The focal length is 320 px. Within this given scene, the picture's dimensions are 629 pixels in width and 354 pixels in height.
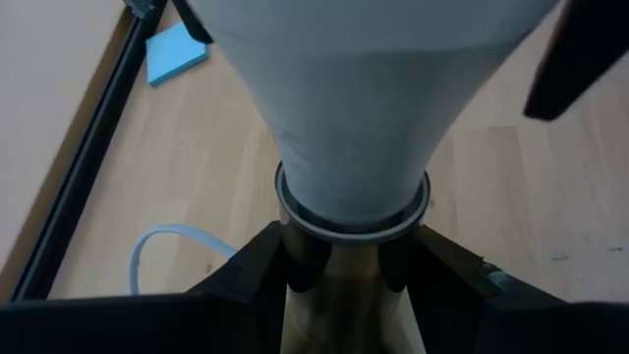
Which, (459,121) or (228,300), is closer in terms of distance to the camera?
(228,300)

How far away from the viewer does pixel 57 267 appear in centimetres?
28.7

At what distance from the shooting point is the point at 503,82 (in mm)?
232

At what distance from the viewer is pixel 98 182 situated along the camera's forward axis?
317 millimetres

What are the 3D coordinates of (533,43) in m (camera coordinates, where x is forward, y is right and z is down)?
(0.236, 0.162, -0.102)

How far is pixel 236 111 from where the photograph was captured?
299mm

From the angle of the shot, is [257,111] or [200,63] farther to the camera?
[200,63]

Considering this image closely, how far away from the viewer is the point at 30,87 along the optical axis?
418 millimetres

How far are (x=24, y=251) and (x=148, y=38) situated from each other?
0.264m

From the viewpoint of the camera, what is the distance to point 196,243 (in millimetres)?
256

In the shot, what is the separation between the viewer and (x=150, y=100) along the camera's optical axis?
0.342m

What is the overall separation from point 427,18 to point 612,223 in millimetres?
213

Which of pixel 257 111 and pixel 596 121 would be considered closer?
pixel 596 121

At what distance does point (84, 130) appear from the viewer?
13.77 inches

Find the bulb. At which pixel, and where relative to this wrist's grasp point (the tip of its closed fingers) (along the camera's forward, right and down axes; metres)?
(355,108), offset (-0.062, -0.004, -0.030)

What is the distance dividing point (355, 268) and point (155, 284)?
0.232 metres

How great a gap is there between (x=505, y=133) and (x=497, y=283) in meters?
0.186

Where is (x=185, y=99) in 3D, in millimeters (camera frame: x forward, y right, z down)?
(326, -135, -82)
